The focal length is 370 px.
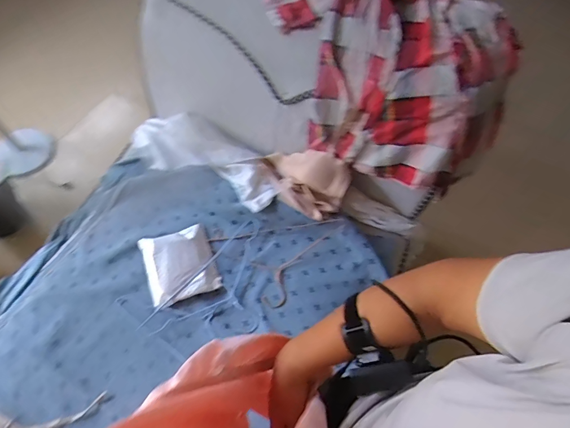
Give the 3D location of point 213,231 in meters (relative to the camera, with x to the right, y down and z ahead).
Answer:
(-0.200, 0.048, 1.029)

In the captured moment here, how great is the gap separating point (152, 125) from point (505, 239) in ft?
4.345

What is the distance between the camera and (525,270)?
11.52 inches

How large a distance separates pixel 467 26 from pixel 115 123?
68.03 inches

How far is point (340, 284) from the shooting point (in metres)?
0.963

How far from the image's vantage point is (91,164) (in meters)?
1.802

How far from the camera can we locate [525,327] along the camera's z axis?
0.858ft

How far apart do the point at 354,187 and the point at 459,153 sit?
29.8 cm

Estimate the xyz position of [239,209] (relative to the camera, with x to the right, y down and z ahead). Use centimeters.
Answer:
(-12.7, -1.2, 101.5)

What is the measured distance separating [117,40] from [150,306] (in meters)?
1.490

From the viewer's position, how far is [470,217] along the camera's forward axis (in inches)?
50.65

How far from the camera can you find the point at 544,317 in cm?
24.6

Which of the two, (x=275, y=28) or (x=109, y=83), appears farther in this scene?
(x=109, y=83)

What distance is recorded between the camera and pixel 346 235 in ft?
3.383

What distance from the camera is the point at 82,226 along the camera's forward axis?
103.3cm

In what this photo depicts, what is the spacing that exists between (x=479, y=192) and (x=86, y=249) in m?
1.174

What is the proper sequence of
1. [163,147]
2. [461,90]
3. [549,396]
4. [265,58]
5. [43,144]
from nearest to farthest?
[549,396], [461,90], [265,58], [163,147], [43,144]

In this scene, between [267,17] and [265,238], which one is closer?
[267,17]

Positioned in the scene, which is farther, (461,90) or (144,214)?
(144,214)

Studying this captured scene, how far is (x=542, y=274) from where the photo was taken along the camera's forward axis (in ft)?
0.896

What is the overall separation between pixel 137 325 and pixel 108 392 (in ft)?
0.491

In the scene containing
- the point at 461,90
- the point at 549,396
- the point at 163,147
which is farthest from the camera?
the point at 163,147

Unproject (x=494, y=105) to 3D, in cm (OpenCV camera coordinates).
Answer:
(55.0, -28.6, 96.6)
